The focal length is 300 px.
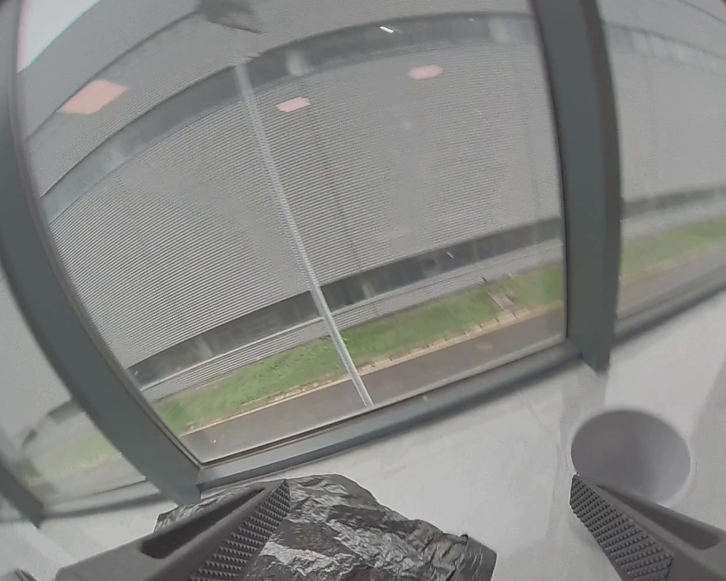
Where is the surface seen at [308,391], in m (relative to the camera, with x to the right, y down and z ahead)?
(-0.160, 0.283, 0.831)

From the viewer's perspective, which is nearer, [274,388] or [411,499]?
[411,499]

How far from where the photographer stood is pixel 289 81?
1.912ft

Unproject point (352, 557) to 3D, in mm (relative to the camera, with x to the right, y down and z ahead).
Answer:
(-16, 180, 159)

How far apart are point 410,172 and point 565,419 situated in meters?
0.752

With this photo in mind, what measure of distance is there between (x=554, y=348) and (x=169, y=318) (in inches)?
44.43

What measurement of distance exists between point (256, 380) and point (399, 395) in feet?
1.364

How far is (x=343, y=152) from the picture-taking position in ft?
2.096

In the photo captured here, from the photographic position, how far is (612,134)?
1.637ft

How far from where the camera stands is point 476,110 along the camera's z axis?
0.620 m

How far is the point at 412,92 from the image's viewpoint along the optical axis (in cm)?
60.5

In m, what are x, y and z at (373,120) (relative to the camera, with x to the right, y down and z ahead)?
(0.011, -0.370, 0.622)

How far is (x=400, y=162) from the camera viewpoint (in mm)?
653

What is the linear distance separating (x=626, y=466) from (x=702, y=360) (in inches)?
23.82

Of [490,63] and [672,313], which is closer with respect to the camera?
[490,63]

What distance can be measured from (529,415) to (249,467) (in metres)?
0.865

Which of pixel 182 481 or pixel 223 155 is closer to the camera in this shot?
pixel 223 155

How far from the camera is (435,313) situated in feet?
2.569

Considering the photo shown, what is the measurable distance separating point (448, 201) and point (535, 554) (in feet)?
2.630

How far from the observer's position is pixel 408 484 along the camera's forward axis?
2.136 ft

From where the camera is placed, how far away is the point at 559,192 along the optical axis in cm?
68.7
